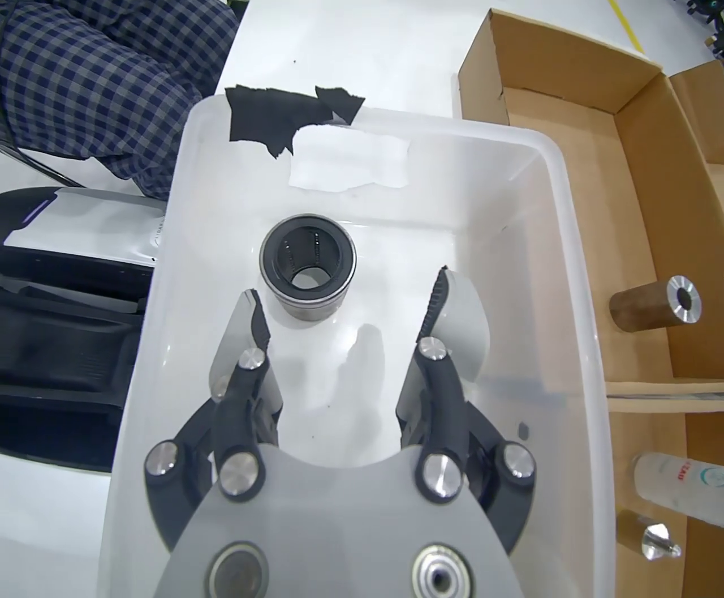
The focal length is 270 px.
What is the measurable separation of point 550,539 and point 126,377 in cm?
60.3

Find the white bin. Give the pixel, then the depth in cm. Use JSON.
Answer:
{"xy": [567, 225], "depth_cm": 13.0}

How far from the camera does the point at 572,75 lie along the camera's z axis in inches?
10.14

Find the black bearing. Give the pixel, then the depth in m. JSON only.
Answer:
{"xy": [306, 267], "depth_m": 0.203}

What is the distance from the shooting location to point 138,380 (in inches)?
3.94

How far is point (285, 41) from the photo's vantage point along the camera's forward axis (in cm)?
27.4

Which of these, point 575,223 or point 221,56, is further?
point 221,56

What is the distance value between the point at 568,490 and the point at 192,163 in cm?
23.0

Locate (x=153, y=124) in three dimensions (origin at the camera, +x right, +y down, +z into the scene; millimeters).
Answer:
(-259, -218, 342)

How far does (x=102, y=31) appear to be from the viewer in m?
0.347

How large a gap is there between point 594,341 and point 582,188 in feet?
0.752

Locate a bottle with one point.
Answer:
(674,482)

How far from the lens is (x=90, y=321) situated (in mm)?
467

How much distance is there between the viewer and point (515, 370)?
6.15 inches

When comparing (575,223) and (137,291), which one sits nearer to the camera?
(575,223)

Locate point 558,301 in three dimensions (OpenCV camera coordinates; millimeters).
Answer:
(104, 6, 129)

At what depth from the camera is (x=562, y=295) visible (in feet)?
0.417

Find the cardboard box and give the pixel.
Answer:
[638, 141]

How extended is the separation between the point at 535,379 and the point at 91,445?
1.996ft

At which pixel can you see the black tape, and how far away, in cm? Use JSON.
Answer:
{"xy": [270, 115], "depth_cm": 13.3}

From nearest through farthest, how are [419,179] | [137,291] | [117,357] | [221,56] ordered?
[419,179] < [221,56] < [117,357] < [137,291]

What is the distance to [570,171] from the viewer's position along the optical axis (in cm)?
26.2

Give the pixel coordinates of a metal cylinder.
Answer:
(656, 309)
